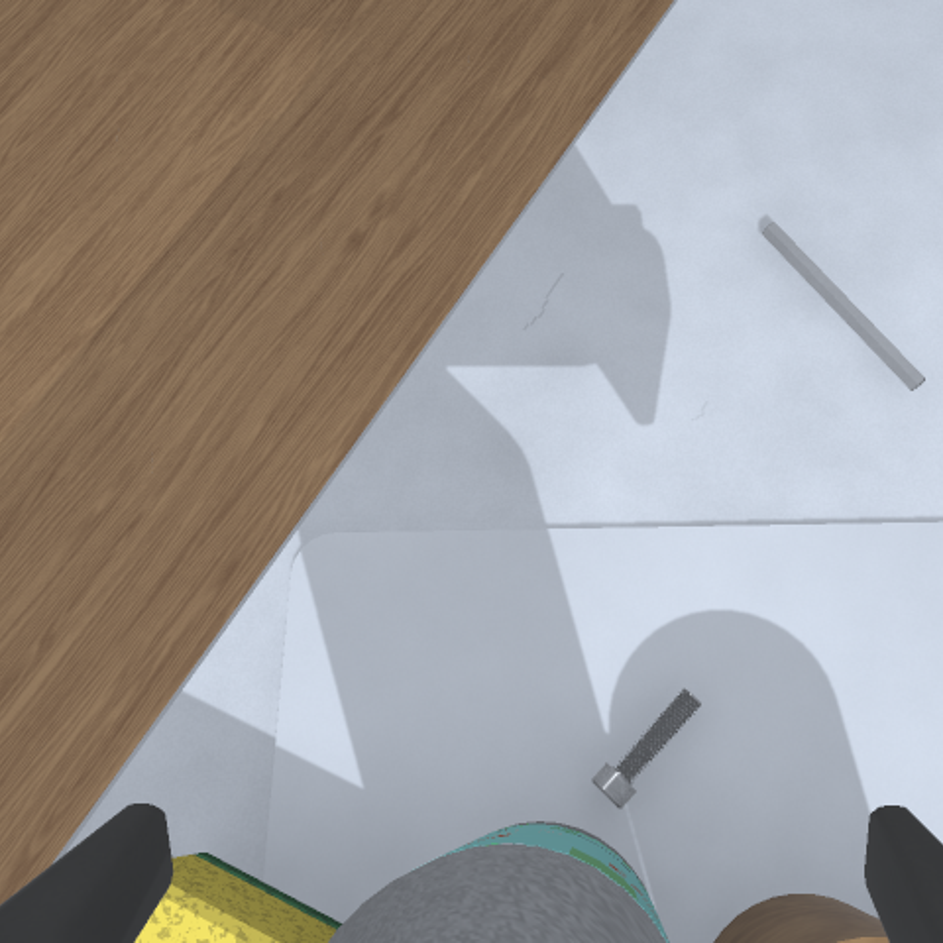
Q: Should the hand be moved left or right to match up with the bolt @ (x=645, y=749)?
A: Right
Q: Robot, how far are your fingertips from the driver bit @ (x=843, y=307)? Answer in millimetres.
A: 177 mm
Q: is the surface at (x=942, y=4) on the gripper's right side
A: Yes
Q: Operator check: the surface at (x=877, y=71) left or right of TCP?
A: Right
